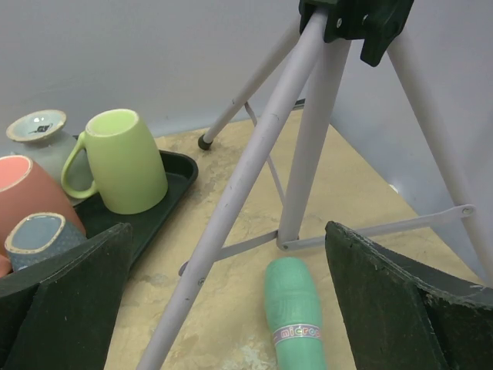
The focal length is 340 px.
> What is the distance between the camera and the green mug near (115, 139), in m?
0.342 m
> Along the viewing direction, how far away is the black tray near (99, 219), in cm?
39.4 cm
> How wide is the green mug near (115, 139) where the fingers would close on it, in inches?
4.2 in
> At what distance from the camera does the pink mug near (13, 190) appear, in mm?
286 mm
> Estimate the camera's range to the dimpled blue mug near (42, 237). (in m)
0.259 m
